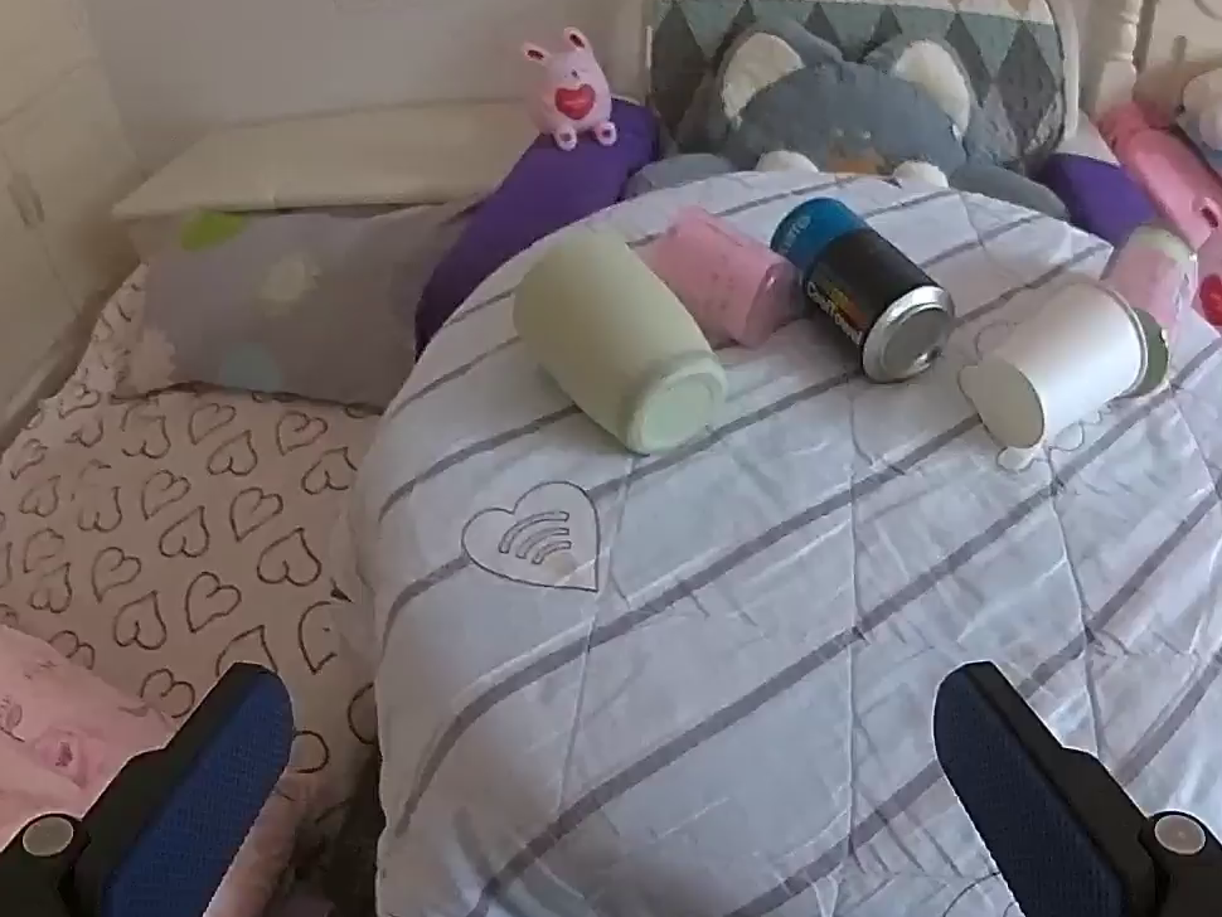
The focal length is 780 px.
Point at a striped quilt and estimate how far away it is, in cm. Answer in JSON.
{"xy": [656, 694], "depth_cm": 29.1}
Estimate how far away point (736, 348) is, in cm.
43.9
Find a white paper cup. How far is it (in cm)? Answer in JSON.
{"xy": [1068, 359], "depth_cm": 34.0}
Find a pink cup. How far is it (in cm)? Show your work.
Location: (733, 285)
Edges: (678, 215), (774, 330)
Size in the image = √((774 − 678)² + (330 − 215)²) = 150 px
Real size ≈ 8.5 cm
Distance from the camera = focal length × real size ÷ size in the image = 780 × 8.5 ÷ 150 = 44.2 cm
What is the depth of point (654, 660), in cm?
30.3
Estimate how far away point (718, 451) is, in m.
0.382
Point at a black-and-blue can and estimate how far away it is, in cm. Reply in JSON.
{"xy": [859, 279], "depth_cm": 39.5}
